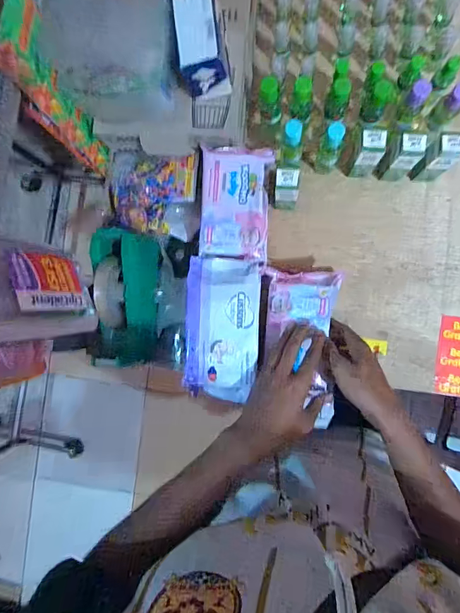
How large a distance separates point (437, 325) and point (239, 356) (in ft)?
0.984

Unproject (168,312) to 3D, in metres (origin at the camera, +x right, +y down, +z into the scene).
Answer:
(-0.098, 0.010, 0.619)

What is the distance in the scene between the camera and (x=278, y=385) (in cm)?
47.5

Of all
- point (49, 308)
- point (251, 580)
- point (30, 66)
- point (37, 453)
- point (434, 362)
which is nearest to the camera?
point (49, 308)

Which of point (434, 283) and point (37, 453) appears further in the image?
point (37, 453)

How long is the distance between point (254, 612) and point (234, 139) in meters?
0.521

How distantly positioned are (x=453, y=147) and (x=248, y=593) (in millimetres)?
521

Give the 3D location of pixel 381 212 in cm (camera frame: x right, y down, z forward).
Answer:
(22.8, -14.1, 58.6)

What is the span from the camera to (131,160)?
59.0 centimetres

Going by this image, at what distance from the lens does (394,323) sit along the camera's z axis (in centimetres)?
58.4

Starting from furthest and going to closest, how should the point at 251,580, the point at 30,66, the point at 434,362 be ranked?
the point at 434,362
the point at 30,66
the point at 251,580

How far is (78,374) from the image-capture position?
1.378 m

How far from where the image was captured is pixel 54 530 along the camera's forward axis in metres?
1.476

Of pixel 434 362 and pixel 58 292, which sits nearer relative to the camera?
pixel 58 292

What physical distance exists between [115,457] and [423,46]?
1.482 metres

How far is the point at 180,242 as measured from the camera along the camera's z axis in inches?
23.97

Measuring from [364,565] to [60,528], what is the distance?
149.1 centimetres

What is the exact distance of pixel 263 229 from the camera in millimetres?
555

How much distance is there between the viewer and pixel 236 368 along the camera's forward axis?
1.675 ft

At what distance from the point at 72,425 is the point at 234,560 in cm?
127.2

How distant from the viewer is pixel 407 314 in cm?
58.1

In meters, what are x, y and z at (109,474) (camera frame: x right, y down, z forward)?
(-0.454, 0.635, 1.473)

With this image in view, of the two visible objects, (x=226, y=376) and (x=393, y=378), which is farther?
(x=393, y=378)
